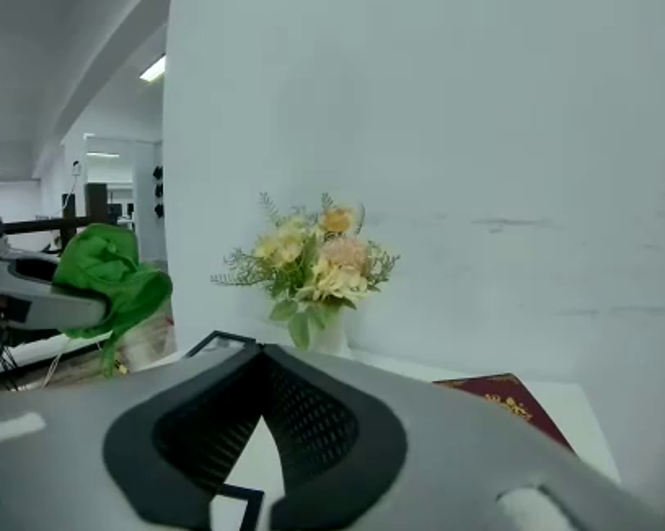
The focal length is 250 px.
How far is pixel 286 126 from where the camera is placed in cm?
50.9

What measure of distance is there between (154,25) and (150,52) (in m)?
2.23

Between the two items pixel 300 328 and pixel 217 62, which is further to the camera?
pixel 217 62

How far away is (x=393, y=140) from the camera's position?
442 millimetres

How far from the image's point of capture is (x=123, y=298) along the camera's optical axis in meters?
0.15

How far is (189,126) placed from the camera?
625 mm

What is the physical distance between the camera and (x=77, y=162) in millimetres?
1048

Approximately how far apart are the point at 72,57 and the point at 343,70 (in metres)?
2.70

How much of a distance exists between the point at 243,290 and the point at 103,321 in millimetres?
530

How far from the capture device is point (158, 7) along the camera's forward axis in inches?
23.70

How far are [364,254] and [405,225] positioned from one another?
224 mm

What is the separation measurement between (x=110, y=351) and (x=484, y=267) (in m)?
0.54

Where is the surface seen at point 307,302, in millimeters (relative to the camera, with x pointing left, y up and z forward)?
(27, -42, 280)

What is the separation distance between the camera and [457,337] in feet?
1.57

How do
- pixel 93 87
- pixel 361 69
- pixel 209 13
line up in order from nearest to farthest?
pixel 361 69 → pixel 209 13 → pixel 93 87

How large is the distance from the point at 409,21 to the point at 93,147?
503.6 centimetres

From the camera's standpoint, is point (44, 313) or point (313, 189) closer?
point (44, 313)

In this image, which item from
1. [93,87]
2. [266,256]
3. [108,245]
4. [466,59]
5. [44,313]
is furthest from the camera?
[93,87]

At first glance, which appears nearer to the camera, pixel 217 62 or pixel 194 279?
pixel 217 62

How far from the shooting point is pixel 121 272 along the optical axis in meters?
0.15

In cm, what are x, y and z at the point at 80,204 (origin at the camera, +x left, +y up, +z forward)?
(323.0, 70.6, 206.6)

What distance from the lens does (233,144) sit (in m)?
0.57

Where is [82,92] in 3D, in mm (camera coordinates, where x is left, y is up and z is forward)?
(2037, 1447, 1050)
